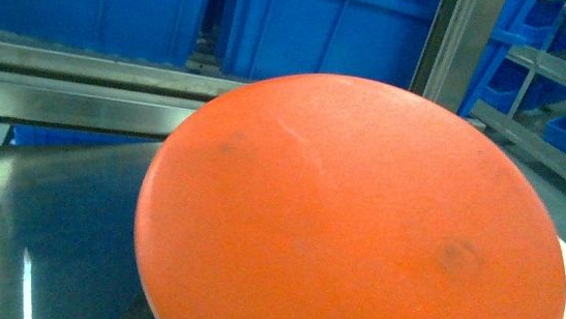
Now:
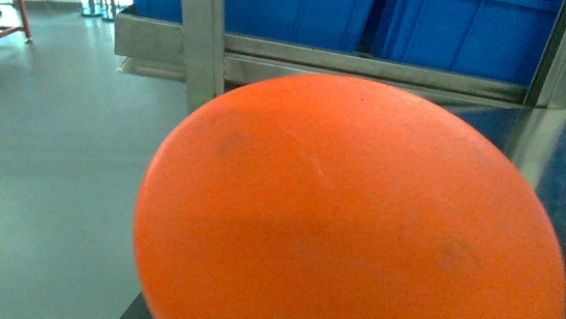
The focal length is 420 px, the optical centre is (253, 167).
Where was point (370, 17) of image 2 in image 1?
[210, 11]
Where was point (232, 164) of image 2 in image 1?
moved
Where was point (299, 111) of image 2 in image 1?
moved
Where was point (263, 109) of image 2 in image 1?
moved
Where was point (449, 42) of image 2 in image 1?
[308, 53]
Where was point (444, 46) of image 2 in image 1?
[302, 57]
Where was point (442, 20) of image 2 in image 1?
[298, 23]
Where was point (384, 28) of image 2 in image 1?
[225, 29]
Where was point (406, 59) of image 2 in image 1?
[254, 73]
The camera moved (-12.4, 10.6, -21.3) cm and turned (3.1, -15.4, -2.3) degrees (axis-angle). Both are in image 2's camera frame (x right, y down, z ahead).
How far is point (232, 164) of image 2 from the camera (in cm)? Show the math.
Same point in image 1: it moved, so can't triangulate
Depth by eye ≈ 7.2 cm
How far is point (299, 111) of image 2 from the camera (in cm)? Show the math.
Same point in image 1: it moved, so can't triangulate
Depth by eye ≈ 7.8 cm
